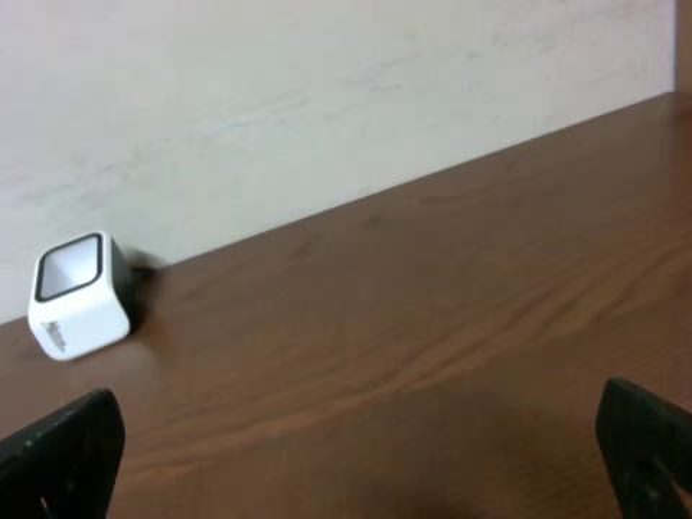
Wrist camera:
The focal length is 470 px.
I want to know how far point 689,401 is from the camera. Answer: It's roughly 25.1 centimeters from the lens.
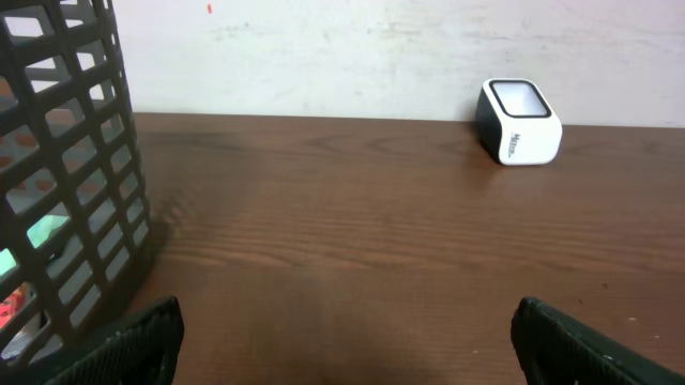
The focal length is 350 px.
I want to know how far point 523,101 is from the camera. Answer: It's roughly 49.4 centimeters from the lens.
